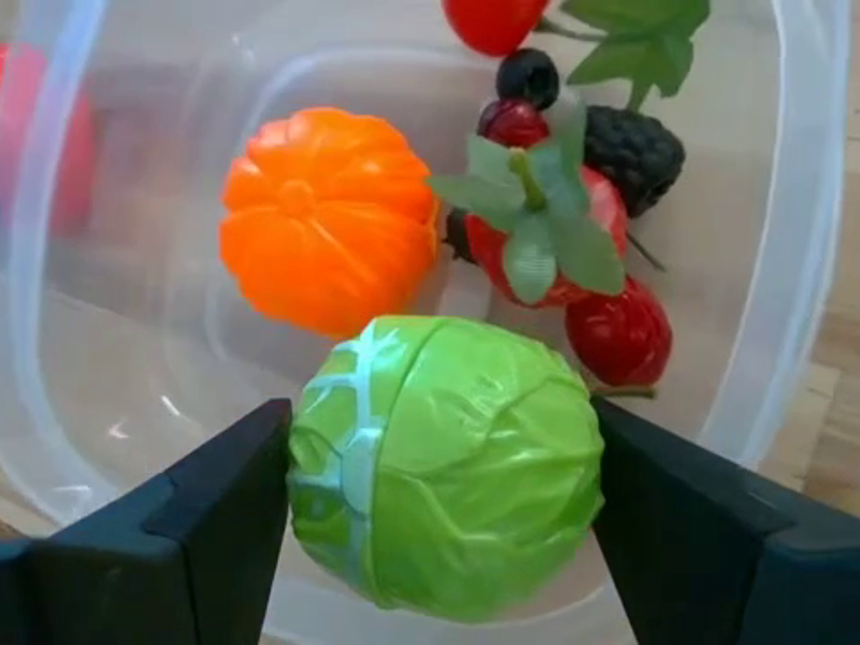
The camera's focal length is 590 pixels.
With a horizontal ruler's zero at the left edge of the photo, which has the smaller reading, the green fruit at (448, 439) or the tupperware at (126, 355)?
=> The tupperware.
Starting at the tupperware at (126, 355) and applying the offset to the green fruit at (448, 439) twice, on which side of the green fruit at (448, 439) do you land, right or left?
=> Right.
